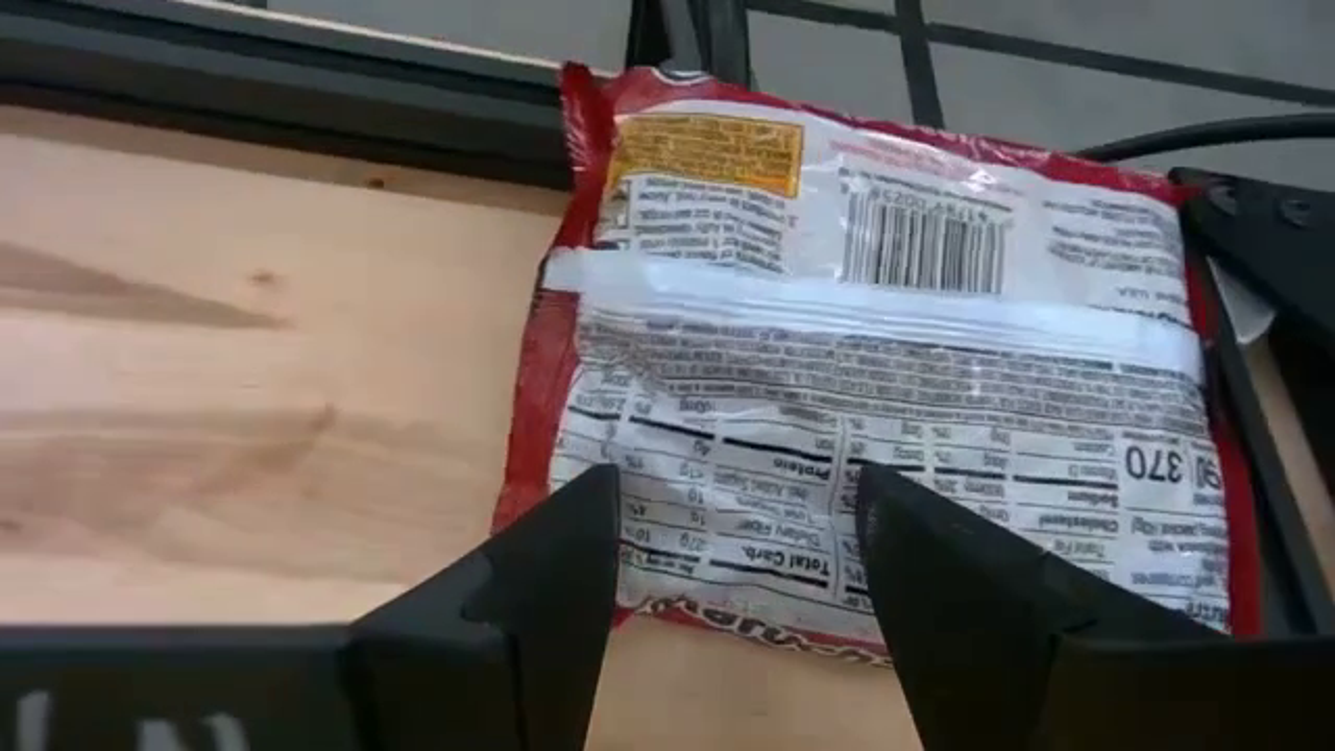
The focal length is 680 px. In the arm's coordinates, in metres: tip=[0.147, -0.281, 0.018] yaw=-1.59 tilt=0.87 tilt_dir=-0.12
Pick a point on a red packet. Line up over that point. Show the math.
Red packet: at (887, 357)
Spot straight below the gripper: (745, 493)
Gap right in the picture ≈ 0.022 m
Gap up in the picture ≈ 0.019 m
Picture right, in the arm's axes = (cos(yaw), sin(yaw)) = (cos(-1.59), sin(-1.59)) = (-0.019, -1.000)
Picture up, in the arm's axes = (-sin(yaw), cos(yaw)) = (1.000, -0.019)
Move = gap right × picture right + gap up × picture up = 0.022 × (-0.019, -1.000) + 0.019 × (1.000, -0.019) = (0.019, -0.022) m
Target = tip + move = (0.147, -0.281) + (0.019, -0.022) = (0.166, -0.303) m
Distance to move = √(0.019² + (-0.022)²) = 0.029 m
Lined up to begin with (within 0.02 m)? 0.029 ≥ 0.02, so no
